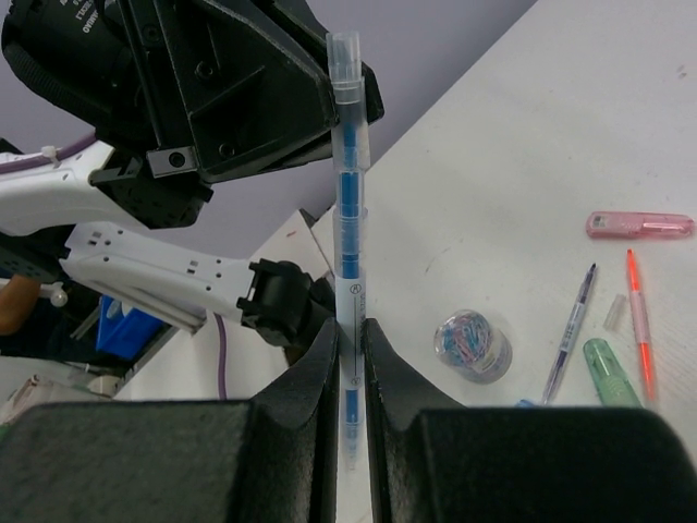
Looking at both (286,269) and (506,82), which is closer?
(286,269)

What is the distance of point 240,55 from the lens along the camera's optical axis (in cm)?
13.5

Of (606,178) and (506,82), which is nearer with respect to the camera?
(606,178)

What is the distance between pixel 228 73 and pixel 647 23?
58.0cm

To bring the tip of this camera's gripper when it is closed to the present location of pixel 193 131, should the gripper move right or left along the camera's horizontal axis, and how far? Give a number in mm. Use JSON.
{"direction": "left", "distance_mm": 58}

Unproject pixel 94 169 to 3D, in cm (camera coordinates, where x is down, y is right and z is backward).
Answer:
(-7.1, -18.9, -30.4)

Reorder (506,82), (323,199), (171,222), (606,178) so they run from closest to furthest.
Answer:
1. (171,222)
2. (606,178)
3. (506,82)
4. (323,199)

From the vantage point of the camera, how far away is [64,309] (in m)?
1.338

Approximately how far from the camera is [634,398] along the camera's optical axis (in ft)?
1.083

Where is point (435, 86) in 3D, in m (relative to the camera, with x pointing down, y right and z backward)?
(-0.314, 0.135, -0.738)

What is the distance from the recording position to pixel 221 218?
0.751m

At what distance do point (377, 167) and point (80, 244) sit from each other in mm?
448

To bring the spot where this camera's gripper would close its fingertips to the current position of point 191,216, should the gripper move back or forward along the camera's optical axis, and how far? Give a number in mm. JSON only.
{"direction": "forward", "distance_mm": 158}

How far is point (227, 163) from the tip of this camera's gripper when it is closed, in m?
0.070

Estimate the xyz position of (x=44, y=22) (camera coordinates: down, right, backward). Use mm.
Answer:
(-114, -146, -197)

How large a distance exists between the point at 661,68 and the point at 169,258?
0.583 m

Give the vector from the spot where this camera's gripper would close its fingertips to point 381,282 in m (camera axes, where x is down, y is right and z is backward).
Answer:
(0.002, 0.035, -0.431)

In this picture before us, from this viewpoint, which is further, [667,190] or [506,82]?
[506,82]

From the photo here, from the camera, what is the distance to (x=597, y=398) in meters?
0.353

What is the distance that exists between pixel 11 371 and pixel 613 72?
259.5 cm

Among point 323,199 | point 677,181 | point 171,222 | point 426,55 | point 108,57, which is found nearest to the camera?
point 108,57

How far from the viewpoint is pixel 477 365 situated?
0.388 meters

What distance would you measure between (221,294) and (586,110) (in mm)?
475

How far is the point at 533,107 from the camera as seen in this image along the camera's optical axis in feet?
1.836

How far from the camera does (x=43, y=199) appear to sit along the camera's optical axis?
341mm

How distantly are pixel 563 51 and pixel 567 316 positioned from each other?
1.275 feet

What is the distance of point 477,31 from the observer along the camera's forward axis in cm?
70.8
